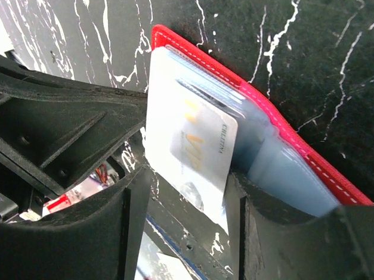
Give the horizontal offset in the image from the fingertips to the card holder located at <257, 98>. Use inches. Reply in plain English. The lateral offset of the card holder located at <257, 98> from the gripper fingertips is 1.3 inches right.
